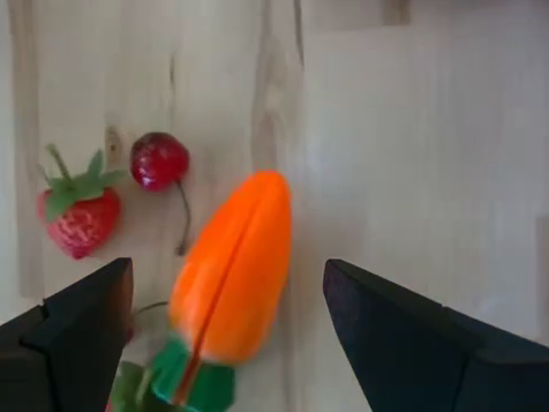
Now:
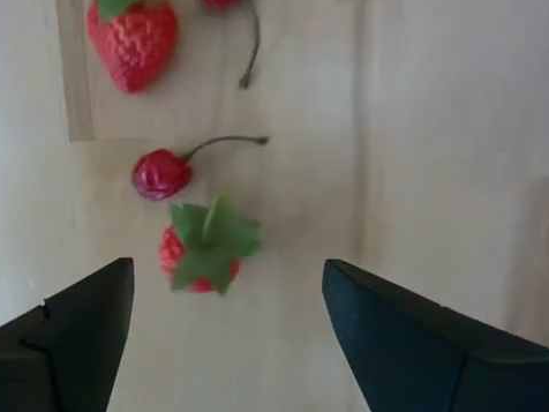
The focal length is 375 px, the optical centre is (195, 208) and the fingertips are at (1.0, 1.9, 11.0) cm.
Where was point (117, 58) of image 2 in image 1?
[62, 241]
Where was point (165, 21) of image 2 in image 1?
[103, 211]
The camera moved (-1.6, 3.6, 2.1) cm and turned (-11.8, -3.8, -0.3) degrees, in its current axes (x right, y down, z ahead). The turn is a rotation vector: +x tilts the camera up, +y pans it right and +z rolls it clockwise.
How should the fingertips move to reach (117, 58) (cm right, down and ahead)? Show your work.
Same point in image 1: (62, 241)
Lens distortion: small
Without the rotation = (62, 241) rotated by (11.8, 3.8, 0.3) degrees = (89, 163)
Shift in y = 163 - 58 = 105 px
Pixels from centre = 163 - 208 = -45 px
Depth = (focal length * move down - pixels from centre * move ahead) / shift = (375 * 3.6 - (-45) * 2.1) / 105 = (1350 - (-94.5)) / 105 = 1444.5 / 105 = 13.8 cm
Right of the camera = (x - centre x) * depth / focal length = (117 - 195) * 13.8 / 375 = -2.9 cm
Down from the camera = (y - centre y) * depth / focal length = (58 - 208) * 13.8 / 375 = -5.5 cm
From the fingertips = (right, down, depth) - fingertips = (-2.9, -5.5, 13.8) - (1.0, 1.9, 11.0) = (-3.9, -7.4, 2.8) cm
If I closed now, would that point be between the fingertips? no
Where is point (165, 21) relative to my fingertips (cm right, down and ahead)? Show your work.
Same point in image 1: (103, 211)
Lens distortion: small
Without the rotation = (103, 211) rotated by (11.8, 3.8, 0.3) degrees = (128, 133)
Shift in y = 133 - 21 = 112 px
Pixels from centre = 133 - 208 = -75 px
Depth = (focal length * move down - pixels from centre * move ahead) / shift = (375 * 3.6 - (-75) * 2.1) / 112 = (1350 - (-157.5)) / 112 = 1507.5 / 112 = 13.5 cm
Right of the camera = (x - centre x) * depth / focal length = (165 - 195) * 13.5 / 375 = -1.1 cm
Down from the camera = (y - centre y) * depth / focal length = (21 - 208) * 13.5 / 375 = -6.7 cm
From the fingertips = (right, down, depth) - fingertips = (-1.1, -6.7, 13.5) - (1.0, 1.9, 11.0) = (-2.1, -8.6, 2.5) cm
If I closed now, would that point be between the fingertips? no
